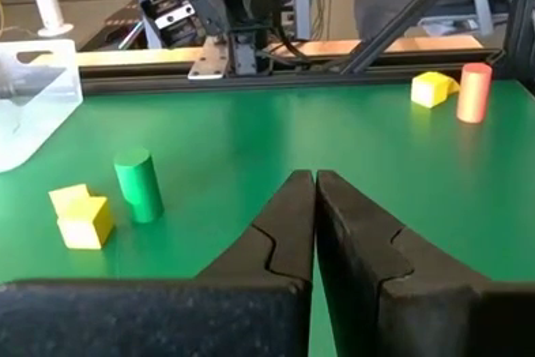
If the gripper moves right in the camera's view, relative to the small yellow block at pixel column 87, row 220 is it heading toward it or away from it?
Away from it

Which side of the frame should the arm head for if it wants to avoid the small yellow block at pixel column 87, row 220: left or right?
Right

